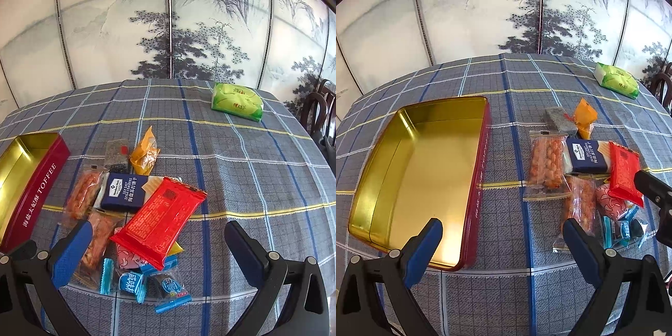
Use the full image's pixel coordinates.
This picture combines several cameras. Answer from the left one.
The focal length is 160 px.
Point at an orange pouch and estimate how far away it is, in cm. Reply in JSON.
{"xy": [144, 155], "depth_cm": 23.4}
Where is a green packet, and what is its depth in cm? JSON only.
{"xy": [237, 104], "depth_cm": 32.2}
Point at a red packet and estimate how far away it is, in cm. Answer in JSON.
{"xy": [160, 219], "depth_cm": 16.7}
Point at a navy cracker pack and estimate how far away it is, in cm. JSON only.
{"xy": [124, 194], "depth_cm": 20.9}
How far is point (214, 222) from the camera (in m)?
0.196
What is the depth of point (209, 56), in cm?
53.6
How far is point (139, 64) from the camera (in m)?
0.577
